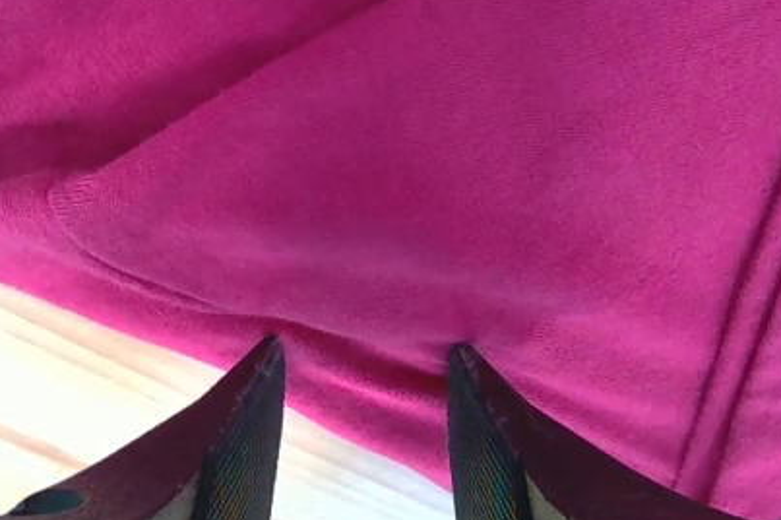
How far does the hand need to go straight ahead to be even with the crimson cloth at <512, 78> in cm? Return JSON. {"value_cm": 1}
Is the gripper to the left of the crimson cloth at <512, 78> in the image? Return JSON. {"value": true}
